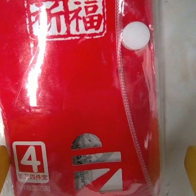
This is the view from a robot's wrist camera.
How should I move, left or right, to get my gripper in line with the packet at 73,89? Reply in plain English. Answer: To grasp the packet at 73,89, the jaws have to slide left.
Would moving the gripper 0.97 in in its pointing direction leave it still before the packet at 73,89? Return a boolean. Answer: false
